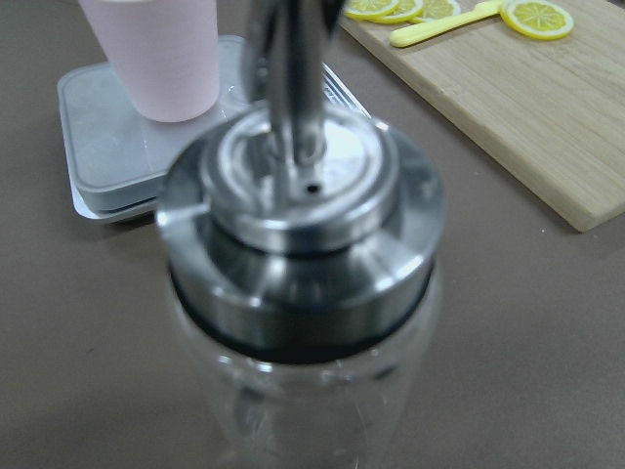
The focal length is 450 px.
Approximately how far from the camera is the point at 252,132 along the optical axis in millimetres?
80

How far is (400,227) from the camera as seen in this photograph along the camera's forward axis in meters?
0.078

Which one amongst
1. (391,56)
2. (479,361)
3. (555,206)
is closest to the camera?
(479,361)

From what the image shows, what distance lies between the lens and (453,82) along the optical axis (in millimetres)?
357

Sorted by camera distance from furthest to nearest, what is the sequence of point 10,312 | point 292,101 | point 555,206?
point 555,206, point 10,312, point 292,101

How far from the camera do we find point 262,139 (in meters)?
0.078

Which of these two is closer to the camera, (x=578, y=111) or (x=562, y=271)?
(x=562, y=271)

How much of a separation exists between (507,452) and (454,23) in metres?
0.348

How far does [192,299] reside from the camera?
7.6 centimetres

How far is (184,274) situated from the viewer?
72 millimetres

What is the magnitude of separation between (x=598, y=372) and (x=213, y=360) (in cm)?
21.7

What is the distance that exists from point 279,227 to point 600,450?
0.702 feet

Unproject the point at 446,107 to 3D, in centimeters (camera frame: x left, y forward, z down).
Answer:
(-10.2, 34.7, -9.6)

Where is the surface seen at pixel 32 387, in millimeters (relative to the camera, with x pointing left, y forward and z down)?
(141, 225, 77)

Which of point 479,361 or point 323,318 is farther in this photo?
point 479,361

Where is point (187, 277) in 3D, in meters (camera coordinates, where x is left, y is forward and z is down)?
(0.020, 0.072, 0.007)

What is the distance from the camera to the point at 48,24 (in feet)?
1.521

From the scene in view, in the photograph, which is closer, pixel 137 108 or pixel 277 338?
pixel 277 338

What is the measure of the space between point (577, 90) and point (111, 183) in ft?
1.118

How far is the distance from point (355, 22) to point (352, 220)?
40.0cm

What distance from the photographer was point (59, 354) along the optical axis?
0.774 feet

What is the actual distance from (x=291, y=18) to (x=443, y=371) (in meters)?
0.207

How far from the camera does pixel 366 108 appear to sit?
0.364 m
